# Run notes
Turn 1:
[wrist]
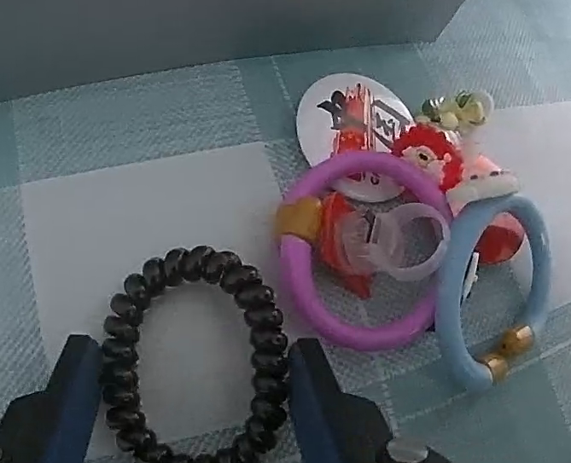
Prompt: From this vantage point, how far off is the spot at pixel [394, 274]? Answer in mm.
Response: around 129 millimeters

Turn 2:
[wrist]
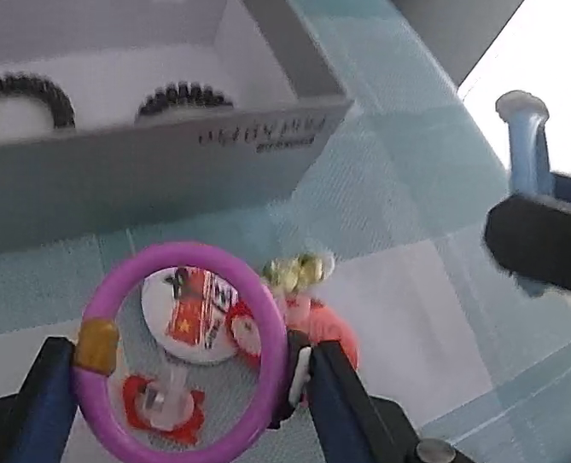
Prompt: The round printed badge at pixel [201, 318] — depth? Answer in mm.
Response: around 176 millimeters

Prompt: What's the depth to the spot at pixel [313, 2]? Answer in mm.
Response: around 301 millimeters

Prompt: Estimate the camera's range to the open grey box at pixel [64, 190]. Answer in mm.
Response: around 151 millimeters

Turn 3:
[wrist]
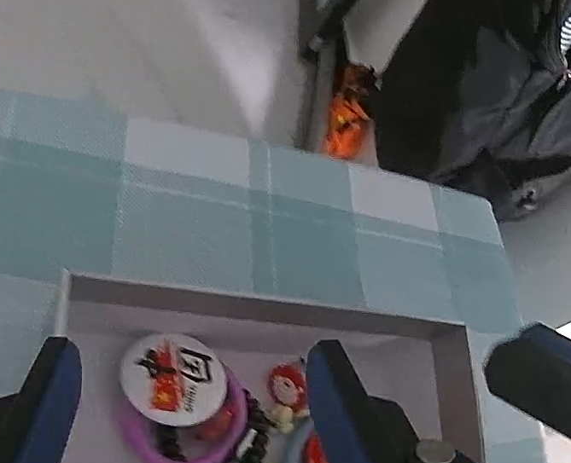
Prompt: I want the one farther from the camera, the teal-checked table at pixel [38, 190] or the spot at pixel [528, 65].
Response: the spot at pixel [528, 65]

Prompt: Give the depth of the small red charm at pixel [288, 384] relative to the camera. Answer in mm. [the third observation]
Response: around 234 millimeters

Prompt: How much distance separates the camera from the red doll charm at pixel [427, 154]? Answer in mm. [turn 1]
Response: around 146 millimeters

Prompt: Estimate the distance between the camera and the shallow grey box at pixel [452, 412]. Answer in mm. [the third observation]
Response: around 229 millimeters

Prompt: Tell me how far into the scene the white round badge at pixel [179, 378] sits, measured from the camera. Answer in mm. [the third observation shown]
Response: around 197 millimeters

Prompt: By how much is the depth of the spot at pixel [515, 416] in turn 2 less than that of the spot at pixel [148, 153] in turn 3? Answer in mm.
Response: 55 millimeters

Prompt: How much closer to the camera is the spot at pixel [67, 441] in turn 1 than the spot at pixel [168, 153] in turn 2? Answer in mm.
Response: 72 millimeters

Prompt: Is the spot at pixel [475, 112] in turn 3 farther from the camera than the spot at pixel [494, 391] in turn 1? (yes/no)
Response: yes

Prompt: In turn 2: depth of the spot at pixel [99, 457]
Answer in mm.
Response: around 147 millimeters

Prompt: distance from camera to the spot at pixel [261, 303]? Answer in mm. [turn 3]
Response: around 189 millimeters

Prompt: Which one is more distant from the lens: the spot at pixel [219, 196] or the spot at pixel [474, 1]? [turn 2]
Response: the spot at pixel [474, 1]

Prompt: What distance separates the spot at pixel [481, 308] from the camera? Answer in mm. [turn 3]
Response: around 342 millimeters

